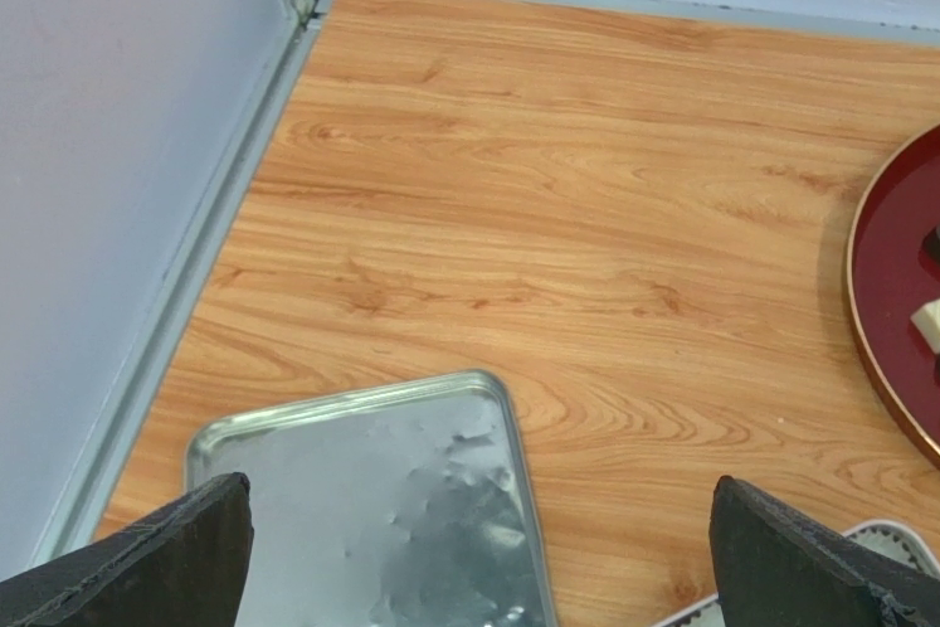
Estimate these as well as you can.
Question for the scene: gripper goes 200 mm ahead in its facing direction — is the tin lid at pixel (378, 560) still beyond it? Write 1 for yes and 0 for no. 0
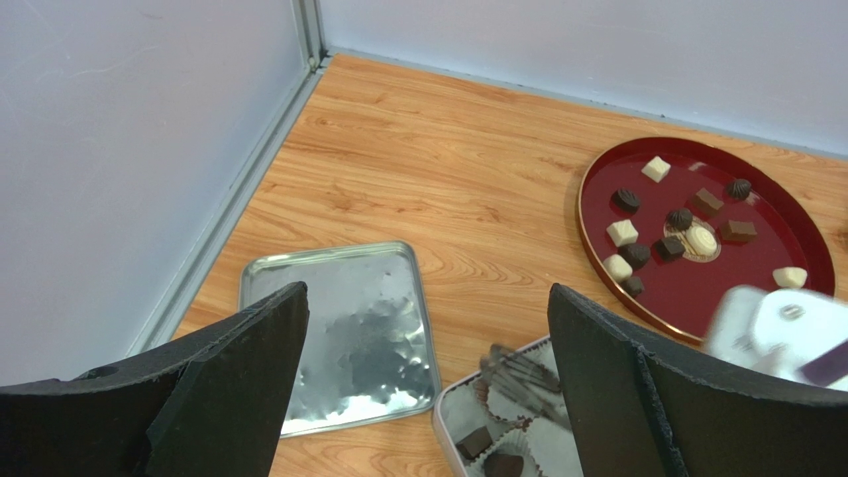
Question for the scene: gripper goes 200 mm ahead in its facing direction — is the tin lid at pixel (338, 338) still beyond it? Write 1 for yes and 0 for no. 0
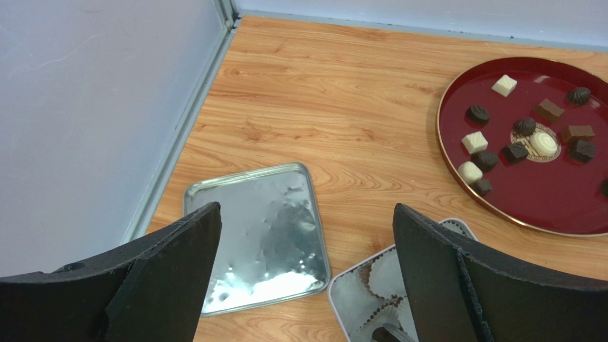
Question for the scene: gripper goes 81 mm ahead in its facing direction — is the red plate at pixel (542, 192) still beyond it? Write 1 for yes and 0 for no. 1
